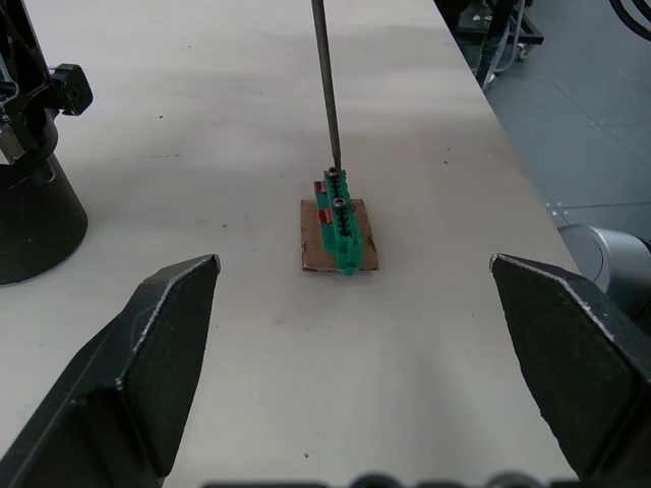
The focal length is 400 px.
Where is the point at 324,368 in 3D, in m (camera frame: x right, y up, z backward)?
(0.000, -0.040, -0.126)

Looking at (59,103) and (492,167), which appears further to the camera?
(492,167)

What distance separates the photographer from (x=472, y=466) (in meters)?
0.11

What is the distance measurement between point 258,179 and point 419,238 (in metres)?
0.08

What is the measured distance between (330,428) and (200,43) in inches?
10.88

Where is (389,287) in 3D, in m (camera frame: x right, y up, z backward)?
(0.024, -0.017, -0.147)

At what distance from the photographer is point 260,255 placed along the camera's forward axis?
0.512 ft

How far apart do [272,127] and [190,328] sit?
6.12 inches

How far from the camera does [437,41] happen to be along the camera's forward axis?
30.2 centimetres

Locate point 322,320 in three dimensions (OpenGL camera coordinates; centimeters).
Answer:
(-0.1, -2.7, -13.7)

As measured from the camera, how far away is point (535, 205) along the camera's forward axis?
178 mm

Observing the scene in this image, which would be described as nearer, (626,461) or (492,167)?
(626,461)

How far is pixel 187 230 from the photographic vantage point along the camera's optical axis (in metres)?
0.16

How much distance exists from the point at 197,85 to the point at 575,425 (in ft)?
0.81

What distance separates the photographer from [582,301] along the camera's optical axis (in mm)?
70

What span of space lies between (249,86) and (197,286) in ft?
0.63

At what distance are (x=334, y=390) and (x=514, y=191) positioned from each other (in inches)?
4.97

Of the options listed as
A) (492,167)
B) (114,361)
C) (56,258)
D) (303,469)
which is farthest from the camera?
(492,167)

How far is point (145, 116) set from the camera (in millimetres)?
219

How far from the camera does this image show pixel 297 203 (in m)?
0.18

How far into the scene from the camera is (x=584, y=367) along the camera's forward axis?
68 mm

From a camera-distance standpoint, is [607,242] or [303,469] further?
[607,242]

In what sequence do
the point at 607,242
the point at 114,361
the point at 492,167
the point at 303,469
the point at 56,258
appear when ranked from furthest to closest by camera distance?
the point at 607,242 → the point at 492,167 → the point at 56,258 → the point at 303,469 → the point at 114,361
